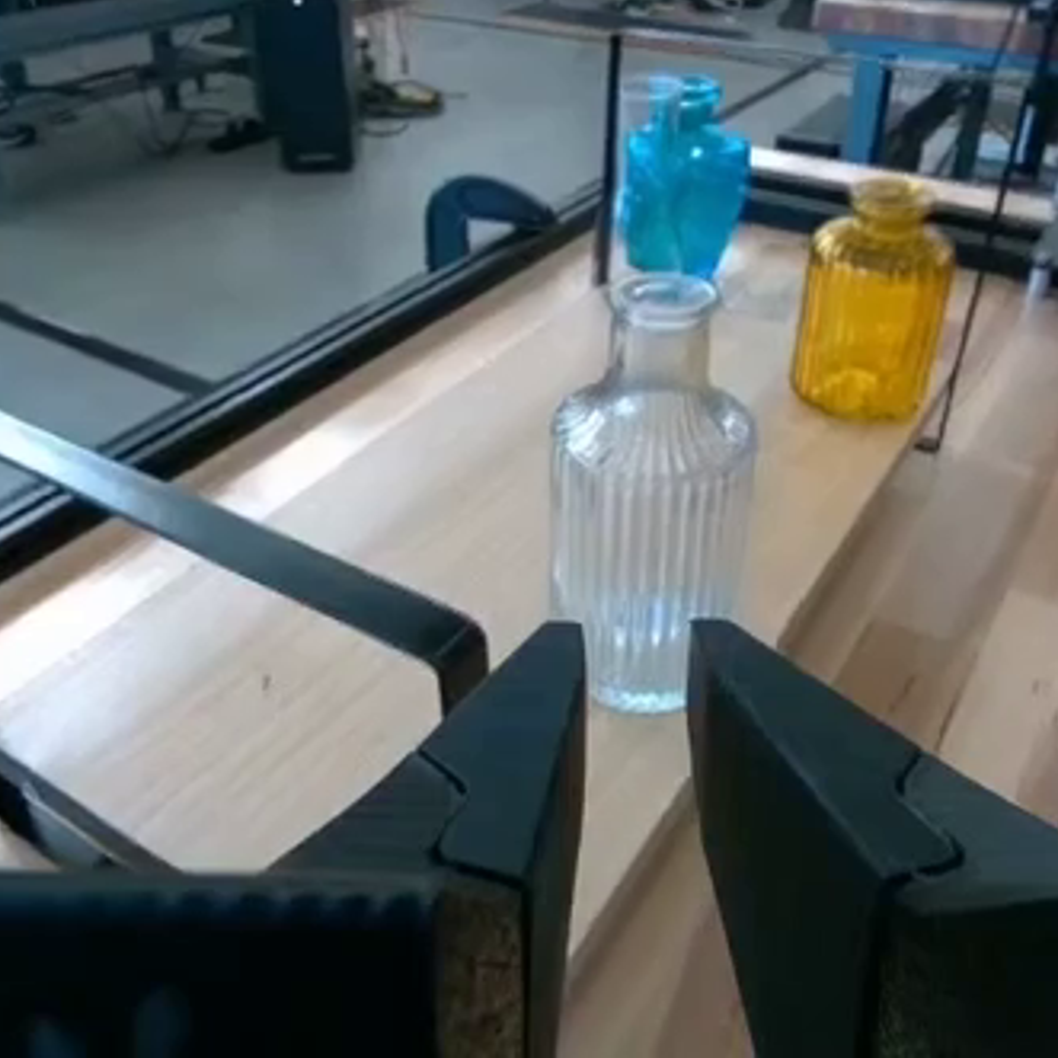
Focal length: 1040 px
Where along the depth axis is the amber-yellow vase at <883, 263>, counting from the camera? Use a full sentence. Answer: The estimated depth of the amber-yellow vase at <883, 263> from the camera is 43.8 cm.
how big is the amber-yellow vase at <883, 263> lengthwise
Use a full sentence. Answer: At full length, the amber-yellow vase at <883, 263> measures close to 10.3 cm.
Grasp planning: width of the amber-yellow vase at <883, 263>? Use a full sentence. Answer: Edge to edge, the amber-yellow vase at <883, 263> spans 5.9 cm.
